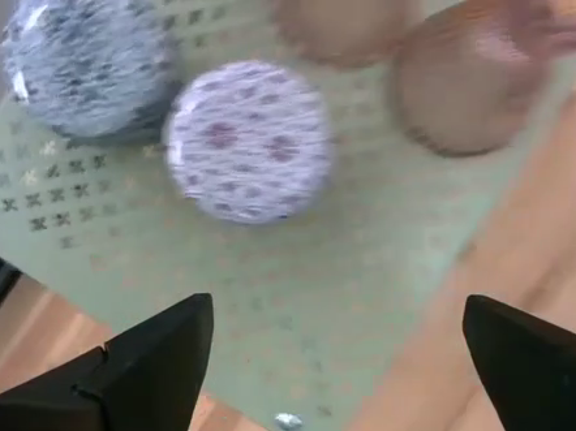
I'm teleoperating. How do I nudge the gripper in its own frame to get to the blue-white squat holder at pixel x=91, y=65? -> Move the gripper 89 millimeters left, 63 millimeters up and 71 millimeters forward.
Quick check: fingertips to the mauve squat holder at pixel x=248, y=141, along the approach axis, how far? -> Roughly 58 millimeters.
Quick one: in the hand's frame, is the mauve squat holder at pixel x=248, y=141 up or down from the tool line, and how far? -> About 36 millimeters up.
How far to the side of the end effector does the mauve squat holder at pixel x=248, y=141 lie? -> 30 millimeters left to line up with the mauve squat holder at pixel x=248, y=141.
